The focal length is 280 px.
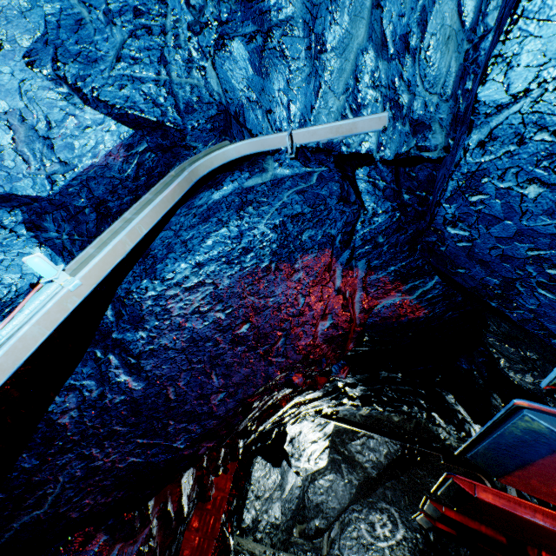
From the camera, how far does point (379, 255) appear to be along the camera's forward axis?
2533mm

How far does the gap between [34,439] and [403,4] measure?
3.90 metres

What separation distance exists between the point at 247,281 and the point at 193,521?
16.1ft

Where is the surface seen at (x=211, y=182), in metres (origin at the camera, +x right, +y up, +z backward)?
(-0.59, 0.86, -2.48)

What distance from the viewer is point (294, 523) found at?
13312 mm

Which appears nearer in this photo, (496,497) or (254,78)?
(254,78)

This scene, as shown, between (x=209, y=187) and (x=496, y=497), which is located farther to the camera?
(x=496, y=497)

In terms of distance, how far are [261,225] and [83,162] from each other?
56.6 inches

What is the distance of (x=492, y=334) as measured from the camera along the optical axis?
10.0ft

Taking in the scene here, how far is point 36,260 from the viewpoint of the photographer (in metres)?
1.47

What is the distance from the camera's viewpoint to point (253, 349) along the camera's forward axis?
2.44 m

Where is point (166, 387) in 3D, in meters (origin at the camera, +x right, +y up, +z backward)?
(-0.92, -0.90, -2.30)

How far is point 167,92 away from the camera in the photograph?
7.11 feet

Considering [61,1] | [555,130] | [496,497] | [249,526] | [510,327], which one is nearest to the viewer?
[555,130]

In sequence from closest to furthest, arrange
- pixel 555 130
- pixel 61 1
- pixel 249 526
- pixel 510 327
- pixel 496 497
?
pixel 555 130 < pixel 61 1 < pixel 510 327 < pixel 496 497 < pixel 249 526

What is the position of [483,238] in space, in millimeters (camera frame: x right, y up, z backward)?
(1097, 211, -1484)

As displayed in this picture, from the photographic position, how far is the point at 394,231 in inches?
95.6

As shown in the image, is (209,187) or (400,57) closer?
(400,57)

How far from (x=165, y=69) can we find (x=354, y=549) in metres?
17.4

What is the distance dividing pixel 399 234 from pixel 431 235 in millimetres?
724

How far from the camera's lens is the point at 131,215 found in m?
2.01

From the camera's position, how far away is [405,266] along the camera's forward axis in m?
2.56

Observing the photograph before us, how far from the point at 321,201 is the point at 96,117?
1800 mm
